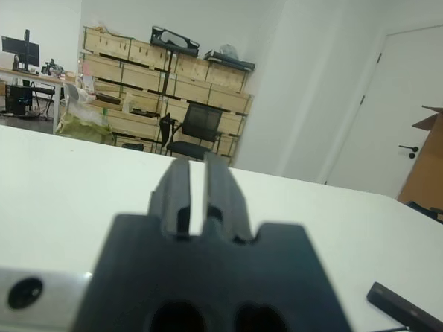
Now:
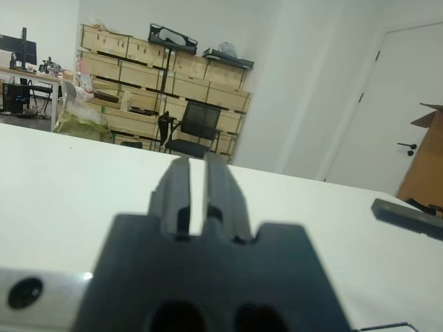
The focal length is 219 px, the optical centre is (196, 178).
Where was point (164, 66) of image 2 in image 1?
[165, 68]
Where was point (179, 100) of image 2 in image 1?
[180, 102]
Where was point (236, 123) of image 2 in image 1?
[237, 125]
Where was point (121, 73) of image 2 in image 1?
[123, 75]
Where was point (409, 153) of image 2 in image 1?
[411, 156]
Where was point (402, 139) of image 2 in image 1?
[403, 142]
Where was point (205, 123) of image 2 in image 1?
[206, 125]
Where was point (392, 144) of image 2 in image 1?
[394, 146]
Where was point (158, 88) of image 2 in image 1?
[160, 90]
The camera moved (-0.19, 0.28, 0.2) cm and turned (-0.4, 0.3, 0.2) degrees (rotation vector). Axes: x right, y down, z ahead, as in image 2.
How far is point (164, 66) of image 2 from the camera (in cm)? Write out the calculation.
In image 1: (165, 68)
Lens distortion: small
Corrected for the turn = (165, 68) rotated by (0.4, -0.3, -0.2) degrees = (163, 66)
Parallax in x = 163 - 164 = -1 px, too small to triangulate
Depth by eye ≈ 239.6 cm
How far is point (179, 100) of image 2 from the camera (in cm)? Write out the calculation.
In image 1: (180, 102)
Lens distortion: small
Corrected for the turn = (180, 102) rotated by (0.4, -0.3, -0.2) degrees = (179, 100)
Parallax in x = 179 - 179 = 0 px, too small to triangulate
Depth by eye ≈ 246.2 cm
